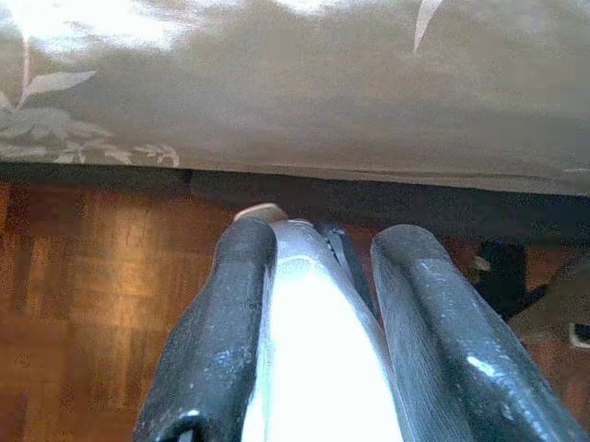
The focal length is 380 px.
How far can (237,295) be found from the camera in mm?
63

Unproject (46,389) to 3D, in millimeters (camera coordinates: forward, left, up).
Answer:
(635, 426, -289)

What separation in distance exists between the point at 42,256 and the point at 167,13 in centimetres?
62.9

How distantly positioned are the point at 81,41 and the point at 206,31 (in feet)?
0.197

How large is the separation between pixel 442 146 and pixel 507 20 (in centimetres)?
7.9

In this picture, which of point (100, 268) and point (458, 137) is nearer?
point (458, 137)

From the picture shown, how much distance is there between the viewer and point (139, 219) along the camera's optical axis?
2.066 ft

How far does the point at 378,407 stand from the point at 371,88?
14.6cm

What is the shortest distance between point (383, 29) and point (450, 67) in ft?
0.121

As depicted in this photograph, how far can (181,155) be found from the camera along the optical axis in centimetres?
24.9

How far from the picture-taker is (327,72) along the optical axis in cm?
17.4

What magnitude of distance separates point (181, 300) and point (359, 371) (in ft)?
1.907

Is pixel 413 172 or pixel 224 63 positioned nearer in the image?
pixel 224 63

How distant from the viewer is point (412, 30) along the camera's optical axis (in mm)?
157

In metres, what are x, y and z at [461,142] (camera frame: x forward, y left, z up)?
(0.214, -0.096, 0.046)

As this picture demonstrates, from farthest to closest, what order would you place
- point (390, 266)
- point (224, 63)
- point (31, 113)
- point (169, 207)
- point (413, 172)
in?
1. point (169, 207)
2. point (413, 172)
3. point (31, 113)
4. point (224, 63)
5. point (390, 266)

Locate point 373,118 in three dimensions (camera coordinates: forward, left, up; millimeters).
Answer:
(200, -42, 56)

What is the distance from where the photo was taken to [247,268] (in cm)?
6.9

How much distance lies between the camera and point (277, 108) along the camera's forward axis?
19.7 centimetres

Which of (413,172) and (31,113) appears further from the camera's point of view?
(413,172)

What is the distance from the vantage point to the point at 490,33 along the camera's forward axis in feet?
0.512

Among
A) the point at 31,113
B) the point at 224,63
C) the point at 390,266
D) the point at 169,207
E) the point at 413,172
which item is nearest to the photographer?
the point at 390,266

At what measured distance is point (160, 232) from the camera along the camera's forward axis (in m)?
0.626
